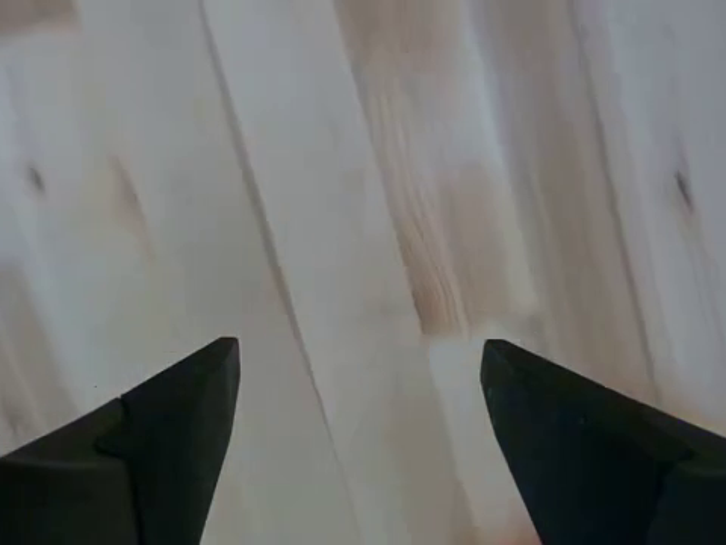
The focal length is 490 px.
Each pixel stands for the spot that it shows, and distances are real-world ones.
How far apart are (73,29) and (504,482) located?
229 mm

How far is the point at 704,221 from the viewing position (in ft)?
0.607

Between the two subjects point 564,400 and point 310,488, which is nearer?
point 564,400

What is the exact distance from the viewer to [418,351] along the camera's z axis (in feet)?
0.604

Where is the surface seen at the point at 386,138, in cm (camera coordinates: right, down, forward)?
(0.8, -4.7, 17.4)

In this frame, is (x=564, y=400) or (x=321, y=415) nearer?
(x=564, y=400)

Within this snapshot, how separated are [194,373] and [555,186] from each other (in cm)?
14.5

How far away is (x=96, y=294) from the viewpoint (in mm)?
173

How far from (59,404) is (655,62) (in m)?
0.249

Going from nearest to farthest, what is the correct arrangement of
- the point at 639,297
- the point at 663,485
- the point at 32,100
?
1. the point at 663,485
2. the point at 32,100
3. the point at 639,297

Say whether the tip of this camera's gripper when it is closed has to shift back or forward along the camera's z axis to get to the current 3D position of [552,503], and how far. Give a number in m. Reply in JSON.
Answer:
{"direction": "back", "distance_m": 0.027}

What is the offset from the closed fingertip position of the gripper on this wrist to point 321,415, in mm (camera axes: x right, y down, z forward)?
(-16, 35, 75)

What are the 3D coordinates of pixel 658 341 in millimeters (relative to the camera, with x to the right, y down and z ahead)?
(108, 25, 190)

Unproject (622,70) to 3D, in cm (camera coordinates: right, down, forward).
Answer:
(8.8, -6.9, 17.6)

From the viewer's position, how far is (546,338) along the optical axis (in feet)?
0.613

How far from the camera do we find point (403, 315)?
7.17 inches

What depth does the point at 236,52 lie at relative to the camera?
167 millimetres

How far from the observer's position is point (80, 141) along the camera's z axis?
0.166 metres

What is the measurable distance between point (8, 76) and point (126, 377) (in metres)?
0.117

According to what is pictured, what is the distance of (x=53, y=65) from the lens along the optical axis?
0.163 m

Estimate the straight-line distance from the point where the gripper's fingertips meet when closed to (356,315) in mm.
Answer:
72

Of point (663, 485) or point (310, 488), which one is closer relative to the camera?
point (663, 485)

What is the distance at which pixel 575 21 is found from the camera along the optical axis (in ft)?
0.568

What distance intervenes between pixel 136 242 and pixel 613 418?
6.21 inches

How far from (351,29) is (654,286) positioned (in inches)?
5.57

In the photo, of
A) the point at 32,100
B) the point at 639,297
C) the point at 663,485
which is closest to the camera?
the point at 663,485

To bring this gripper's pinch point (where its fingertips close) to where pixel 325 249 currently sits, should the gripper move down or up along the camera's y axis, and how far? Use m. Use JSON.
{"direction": "up", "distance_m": 0.028}
